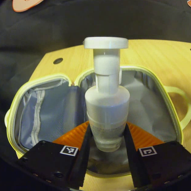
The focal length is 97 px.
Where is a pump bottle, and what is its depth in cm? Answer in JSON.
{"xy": [107, 105], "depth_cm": 8.5}
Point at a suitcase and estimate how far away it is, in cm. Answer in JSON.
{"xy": [172, 108], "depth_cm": 18.3}
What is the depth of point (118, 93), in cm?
9.6
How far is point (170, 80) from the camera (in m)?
0.329
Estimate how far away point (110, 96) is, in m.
0.092
